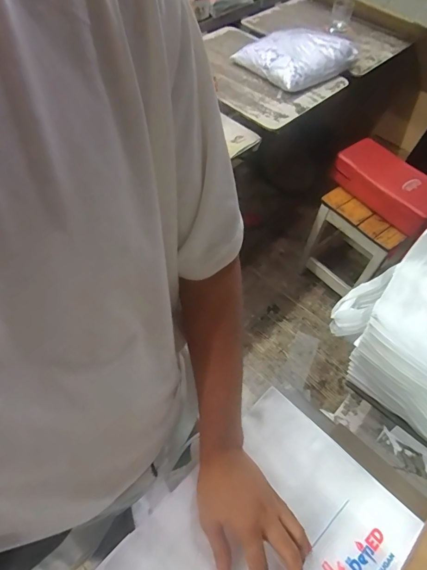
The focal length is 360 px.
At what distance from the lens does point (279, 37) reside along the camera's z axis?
3.717 ft

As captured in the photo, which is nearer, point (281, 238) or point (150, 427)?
point (150, 427)

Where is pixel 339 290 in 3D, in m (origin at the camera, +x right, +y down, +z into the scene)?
(0.535, 0.023, 1.537)

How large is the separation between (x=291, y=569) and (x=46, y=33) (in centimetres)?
48.9

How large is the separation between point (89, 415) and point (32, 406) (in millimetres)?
55

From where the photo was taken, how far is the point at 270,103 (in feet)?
3.59

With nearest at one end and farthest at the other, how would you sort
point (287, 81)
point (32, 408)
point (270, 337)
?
point (32, 408) < point (287, 81) < point (270, 337)

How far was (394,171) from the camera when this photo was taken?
4.308 feet

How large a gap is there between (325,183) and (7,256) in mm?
1984

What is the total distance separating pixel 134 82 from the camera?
20.9 cm

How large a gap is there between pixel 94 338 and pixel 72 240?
0.08 metres

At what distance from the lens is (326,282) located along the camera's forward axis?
1.57 meters

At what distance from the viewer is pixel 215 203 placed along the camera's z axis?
1.094 feet

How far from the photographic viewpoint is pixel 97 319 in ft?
0.84

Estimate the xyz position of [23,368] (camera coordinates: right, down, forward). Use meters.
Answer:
(-0.120, 0.053, 0.227)

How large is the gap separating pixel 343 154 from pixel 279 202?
24.03 inches

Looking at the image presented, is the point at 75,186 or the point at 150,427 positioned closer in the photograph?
the point at 75,186

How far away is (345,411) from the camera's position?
0.64m

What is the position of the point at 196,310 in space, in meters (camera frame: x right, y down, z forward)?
(-0.019, 0.029, 0.410)

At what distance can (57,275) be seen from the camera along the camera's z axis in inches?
8.61

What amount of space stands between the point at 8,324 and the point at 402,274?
0.68 m

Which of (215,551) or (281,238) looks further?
(281,238)

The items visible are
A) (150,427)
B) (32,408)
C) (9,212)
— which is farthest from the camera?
(150,427)
